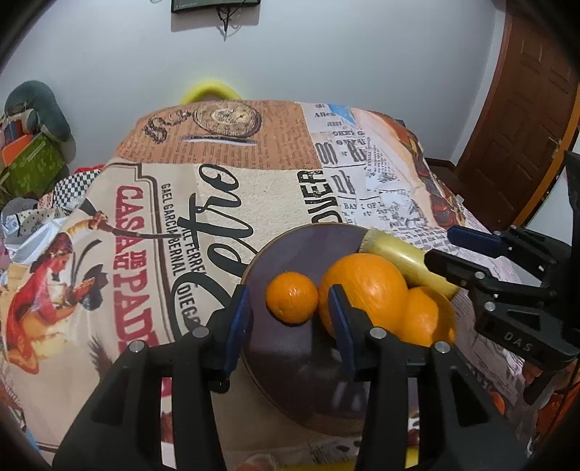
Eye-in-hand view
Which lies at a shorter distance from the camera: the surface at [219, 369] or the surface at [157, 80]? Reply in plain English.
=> Of the surface at [219, 369] and the surface at [157, 80], the shallower in depth is the surface at [219, 369].
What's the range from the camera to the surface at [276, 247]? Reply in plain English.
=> The z-distance from the camera to the surface at [276, 247] is 18.9 cm.
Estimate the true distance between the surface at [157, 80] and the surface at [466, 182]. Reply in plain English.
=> From the surface at [157, 80] to the surface at [466, 182] it is 241.0 cm.
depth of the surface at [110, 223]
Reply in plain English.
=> The distance between the lens and the surface at [110, 223] is 19.3 cm.
